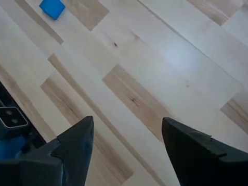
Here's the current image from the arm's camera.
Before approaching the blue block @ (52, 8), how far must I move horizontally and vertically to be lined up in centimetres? Left: 11.5 centimetres; up: 9.4 centimetres.
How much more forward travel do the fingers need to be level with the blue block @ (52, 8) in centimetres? 22.7 centimetres.
